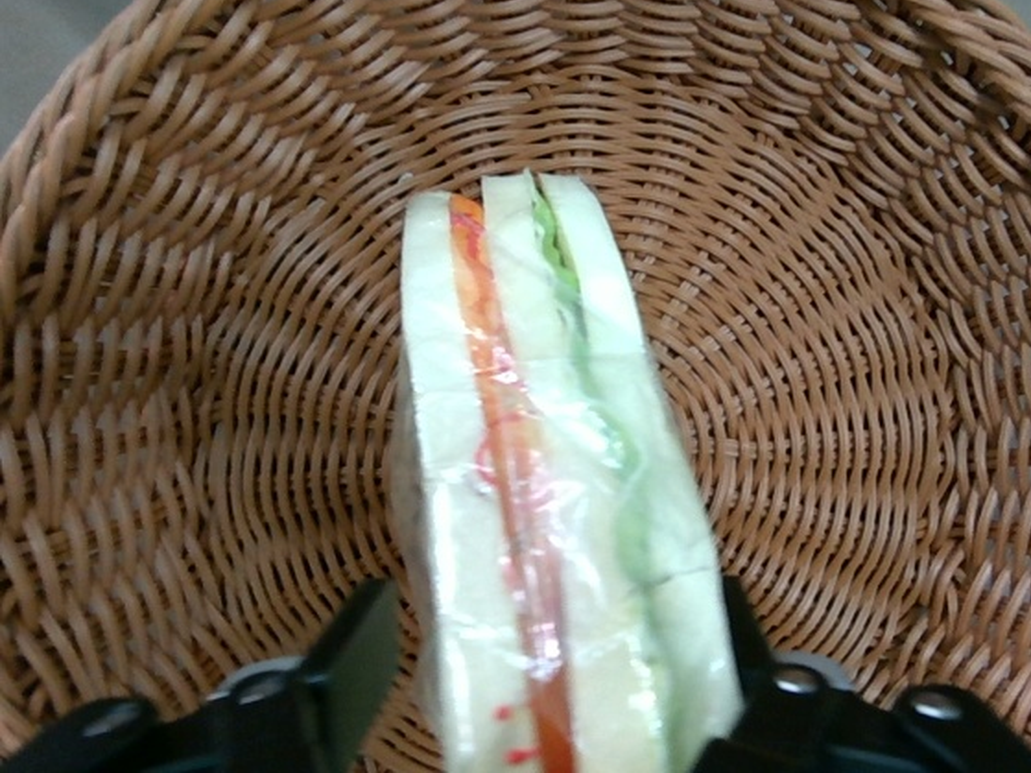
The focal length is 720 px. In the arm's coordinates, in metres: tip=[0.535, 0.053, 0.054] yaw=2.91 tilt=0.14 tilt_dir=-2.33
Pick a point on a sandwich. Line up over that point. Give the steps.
Sandwich: pixel (545, 499)
Spot straight below the gripper: (542, 570)
Error right in the picture ≈ 0.001 m
Error up in the picture ≈ 0.026 m
Picture right, in the arm's axes = (cos(yaw), sin(yaw)) = (cos(2.91), sin(2.91)) = (-0.973, 0.230)
Picture up, in the arm's axes = (-sin(yaw), cos(yaw)) = (-0.230, -0.973)
Move = error right × picture right + error up × picture up = 0.001 × (-0.973, 0.230) + 0.026 × (-0.230, -0.973) = (-0.007, -0.025) m
New position = tip + move = (0.535, 0.053) + (-0.007, -0.025) = (0.528, 0.028) m
Distance to move = √((-0.007)² + (-0.025)²) = 0.026 m
Lined up to begin with (within 0.02 m)? 0.026 ≥ 0.02, so no
